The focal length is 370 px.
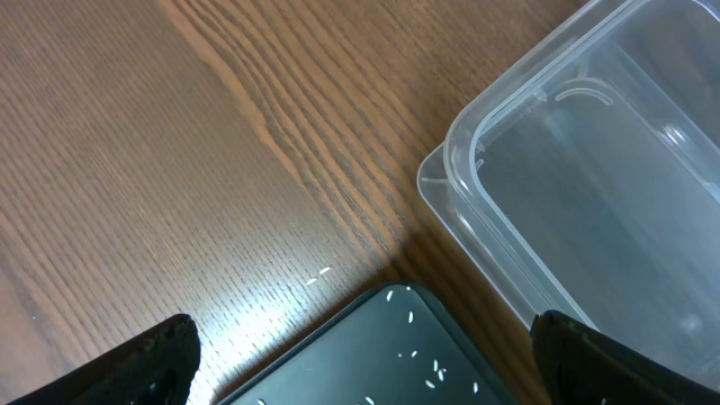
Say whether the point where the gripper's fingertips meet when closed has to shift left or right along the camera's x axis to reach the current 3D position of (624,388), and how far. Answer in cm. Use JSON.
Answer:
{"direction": "right", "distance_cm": 4.6}

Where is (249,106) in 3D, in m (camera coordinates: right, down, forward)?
(-0.073, -0.063, 0.235)

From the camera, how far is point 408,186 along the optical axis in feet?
0.74

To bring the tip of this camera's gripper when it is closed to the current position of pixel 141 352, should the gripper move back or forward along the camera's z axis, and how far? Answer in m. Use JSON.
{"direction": "back", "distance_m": 0.021}

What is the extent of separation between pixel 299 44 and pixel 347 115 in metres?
0.06

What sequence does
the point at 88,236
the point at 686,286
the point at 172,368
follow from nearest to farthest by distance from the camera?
the point at 172,368 → the point at 686,286 → the point at 88,236

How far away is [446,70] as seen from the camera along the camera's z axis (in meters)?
0.23

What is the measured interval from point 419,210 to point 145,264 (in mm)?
180

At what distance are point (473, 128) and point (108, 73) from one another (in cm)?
24.3

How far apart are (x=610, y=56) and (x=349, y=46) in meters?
0.16

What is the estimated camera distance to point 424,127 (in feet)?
0.74

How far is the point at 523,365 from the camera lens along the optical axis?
214 millimetres

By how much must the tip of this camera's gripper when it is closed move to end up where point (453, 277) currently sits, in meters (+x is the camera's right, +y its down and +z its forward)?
(0.056, 0.011, 0.125)

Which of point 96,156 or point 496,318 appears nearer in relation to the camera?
point 496,318

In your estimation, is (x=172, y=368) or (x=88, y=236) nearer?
(x=172, y=368)

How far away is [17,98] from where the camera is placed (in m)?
0.25

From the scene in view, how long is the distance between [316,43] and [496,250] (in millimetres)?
171

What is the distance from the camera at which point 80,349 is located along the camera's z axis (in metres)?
0.24

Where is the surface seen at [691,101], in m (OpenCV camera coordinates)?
(0.193, -0.060, 0.212)

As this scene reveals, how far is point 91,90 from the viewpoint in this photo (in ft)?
0.80

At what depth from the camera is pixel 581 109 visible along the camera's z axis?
0.713ft

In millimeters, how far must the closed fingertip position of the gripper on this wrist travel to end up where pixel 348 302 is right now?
132

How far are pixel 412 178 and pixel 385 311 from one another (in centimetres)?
8.2

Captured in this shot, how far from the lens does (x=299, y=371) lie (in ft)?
0.72

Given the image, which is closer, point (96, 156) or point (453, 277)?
point (453, 277)

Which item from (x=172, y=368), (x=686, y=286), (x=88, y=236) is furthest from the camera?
(x=88, y=236)

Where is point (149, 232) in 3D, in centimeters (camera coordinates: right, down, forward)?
(-13.9, 1.9, 23.7)
